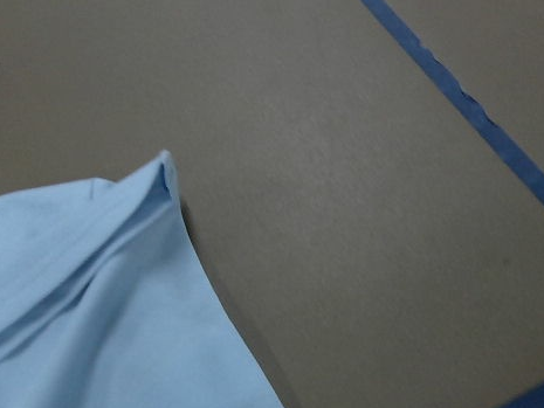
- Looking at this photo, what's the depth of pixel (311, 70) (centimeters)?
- The camera depth at pixel (311, 70) is 29.7cm.
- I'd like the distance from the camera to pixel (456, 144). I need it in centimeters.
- The camera depth at pixel (456, 144) is 25.6cm.
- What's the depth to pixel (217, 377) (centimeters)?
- From the viewpoint of this photo, pixel (217, 377) is 22.6cm away.
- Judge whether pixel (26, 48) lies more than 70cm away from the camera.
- no
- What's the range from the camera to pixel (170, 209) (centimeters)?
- In this image, the depth of pixel (170, 209) is roughly 26.6cm.
